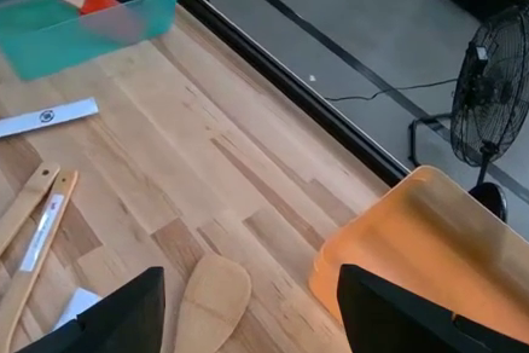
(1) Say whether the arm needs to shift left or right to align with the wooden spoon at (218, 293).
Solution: Left.
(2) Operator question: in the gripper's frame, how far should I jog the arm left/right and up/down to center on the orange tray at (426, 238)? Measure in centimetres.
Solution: 22.1 centimeters to the right, 12.8 centimeters down.
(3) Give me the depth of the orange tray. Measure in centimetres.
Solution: 44.1 centimeters.
